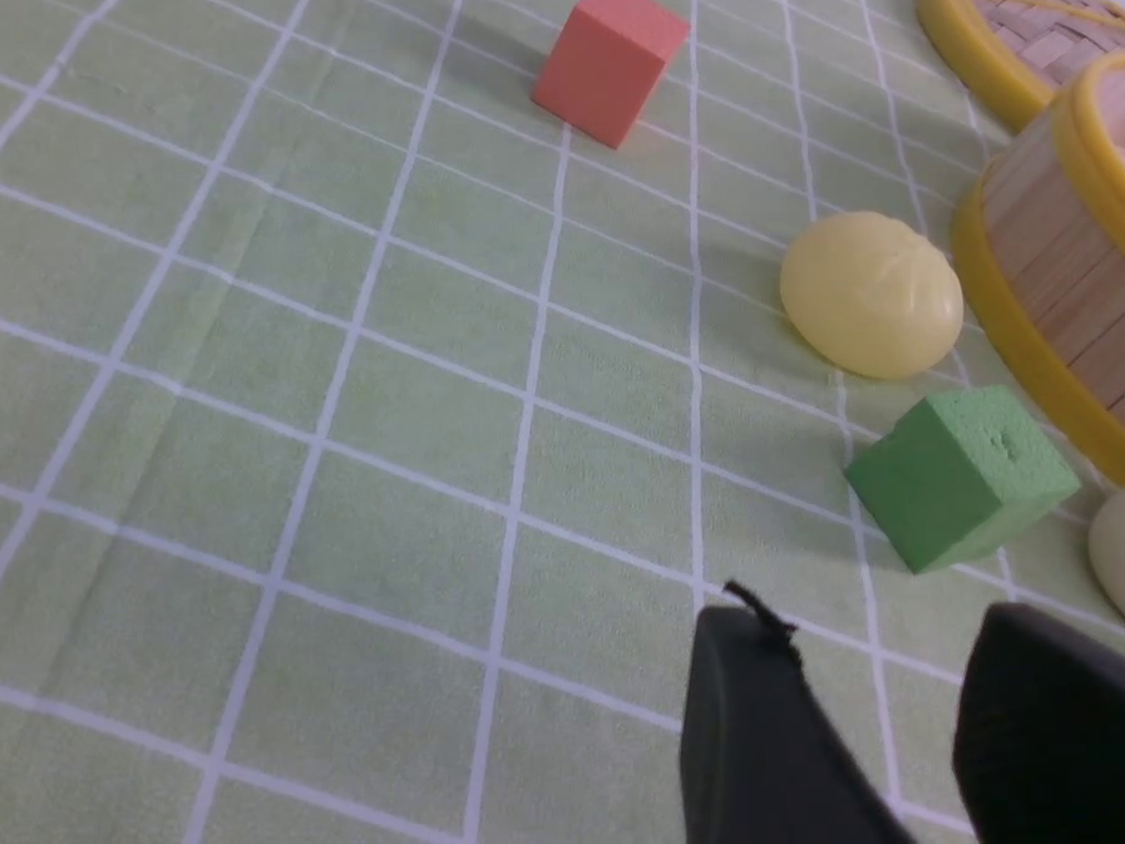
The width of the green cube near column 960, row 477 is 0.048 m.
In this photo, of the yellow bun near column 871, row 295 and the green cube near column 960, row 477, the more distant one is the yellow bun.
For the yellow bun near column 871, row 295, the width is 0.055 m.
